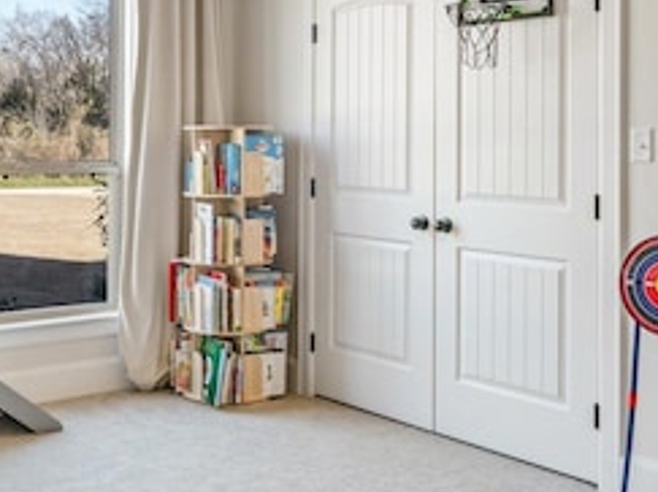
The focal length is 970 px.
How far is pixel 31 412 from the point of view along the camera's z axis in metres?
4.00

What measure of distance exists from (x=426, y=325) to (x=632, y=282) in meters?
1.17

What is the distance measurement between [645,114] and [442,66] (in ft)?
3.06

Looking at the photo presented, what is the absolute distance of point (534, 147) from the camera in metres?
3.77

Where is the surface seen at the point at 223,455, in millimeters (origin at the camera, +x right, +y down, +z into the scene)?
(-421, 807, 3837)

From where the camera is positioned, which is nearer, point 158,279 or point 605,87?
point 605,87

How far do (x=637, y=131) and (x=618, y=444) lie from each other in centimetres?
109

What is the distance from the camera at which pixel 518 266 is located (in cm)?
387

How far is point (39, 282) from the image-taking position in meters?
4.59

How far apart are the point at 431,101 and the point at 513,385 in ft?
3.91

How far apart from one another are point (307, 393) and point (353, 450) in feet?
2.75

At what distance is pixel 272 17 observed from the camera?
15.8ft

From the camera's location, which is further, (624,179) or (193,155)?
(193,155)

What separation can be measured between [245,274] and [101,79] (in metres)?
1.22

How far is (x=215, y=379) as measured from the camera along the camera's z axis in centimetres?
450

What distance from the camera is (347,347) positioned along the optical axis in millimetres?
4609

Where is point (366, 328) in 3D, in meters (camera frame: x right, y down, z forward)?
(0.16, 0.36, 4.50)

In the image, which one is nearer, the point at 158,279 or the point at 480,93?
the point at 480,93

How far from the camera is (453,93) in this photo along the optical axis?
404 centimetres

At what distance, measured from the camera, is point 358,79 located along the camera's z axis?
442cm

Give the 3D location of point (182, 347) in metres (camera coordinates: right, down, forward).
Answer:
(-0.71, 0.48, 4.69)
